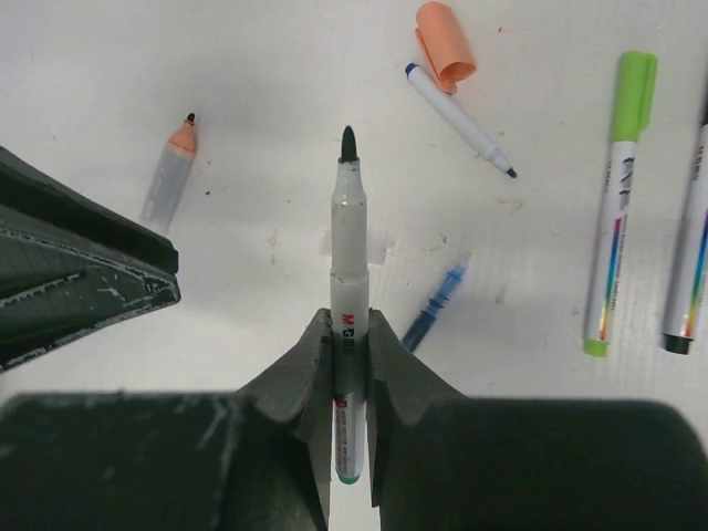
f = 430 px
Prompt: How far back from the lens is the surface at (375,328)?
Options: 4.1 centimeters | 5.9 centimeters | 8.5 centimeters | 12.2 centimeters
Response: 12.2 centimeters

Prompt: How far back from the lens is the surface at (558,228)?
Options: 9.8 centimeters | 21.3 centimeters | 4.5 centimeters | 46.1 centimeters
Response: 21.3 centimeters

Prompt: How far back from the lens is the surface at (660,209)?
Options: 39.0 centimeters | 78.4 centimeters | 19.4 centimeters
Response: 19.4 centimeters

